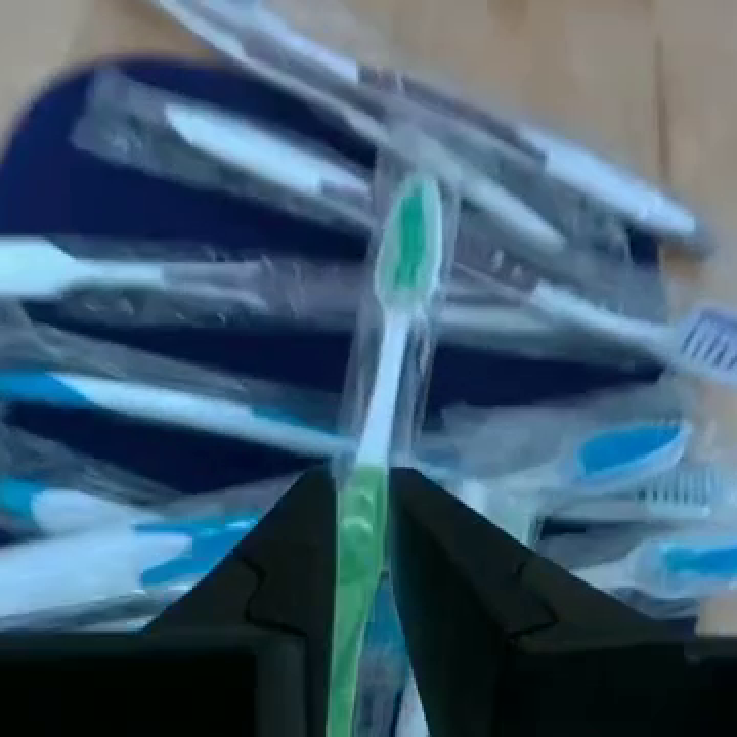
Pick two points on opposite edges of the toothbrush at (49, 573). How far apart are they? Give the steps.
Physical size ≈ 1.4 cm
Endpoints: (44, 542), (55, 608)
Size in pixels = √((55 - 44)² + (608 - 542)²) = 67 px
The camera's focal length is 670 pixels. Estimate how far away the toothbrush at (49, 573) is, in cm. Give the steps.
Depth = focal length × physical size / size in pixels = 670 × 1.4 / 67 = 14.0 cm
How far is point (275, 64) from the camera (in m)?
0.197
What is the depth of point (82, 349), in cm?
16.0
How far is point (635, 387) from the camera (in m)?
0.166
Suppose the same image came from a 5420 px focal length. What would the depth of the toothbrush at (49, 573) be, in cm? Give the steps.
Depth = focal length × physical size / size in pixels = 5420 × 1.4 / 67 = 113.3 cm
